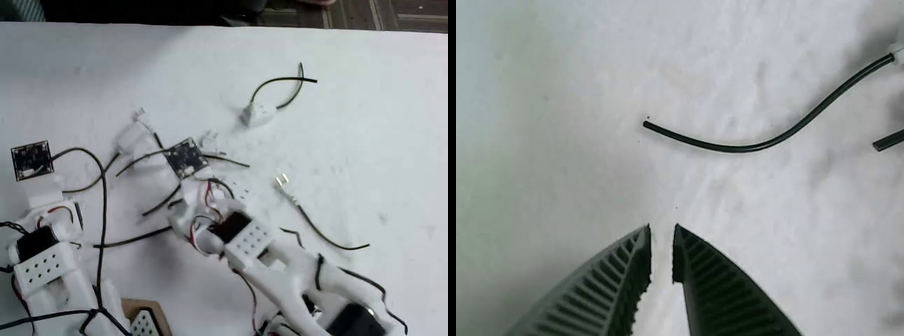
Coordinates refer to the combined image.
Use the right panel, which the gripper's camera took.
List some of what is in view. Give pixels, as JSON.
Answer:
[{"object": "loose cord", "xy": [735, 148]}]

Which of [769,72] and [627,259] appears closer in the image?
[627,259]

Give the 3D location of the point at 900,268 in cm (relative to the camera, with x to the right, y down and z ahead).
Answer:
(8.9, 4.1, 15.3)

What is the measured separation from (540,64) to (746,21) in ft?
0.316

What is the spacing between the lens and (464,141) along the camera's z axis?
6.58 inches

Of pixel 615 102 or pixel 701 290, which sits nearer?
pixel 701 290

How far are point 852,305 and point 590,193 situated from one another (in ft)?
0.389

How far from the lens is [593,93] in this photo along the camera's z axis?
16.6 cm

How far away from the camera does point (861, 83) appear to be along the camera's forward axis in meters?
0.161

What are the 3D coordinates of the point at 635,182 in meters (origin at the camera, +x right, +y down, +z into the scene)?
(-0.020, 0.007, 0.161)

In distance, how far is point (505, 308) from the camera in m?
0.158

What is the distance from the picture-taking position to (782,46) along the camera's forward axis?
164 millimetres

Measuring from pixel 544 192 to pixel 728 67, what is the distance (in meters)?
0.100

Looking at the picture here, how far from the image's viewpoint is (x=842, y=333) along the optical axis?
0.151m

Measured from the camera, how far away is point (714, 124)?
16.2cm

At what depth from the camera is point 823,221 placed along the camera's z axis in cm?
15.6

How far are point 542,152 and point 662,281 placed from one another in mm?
79
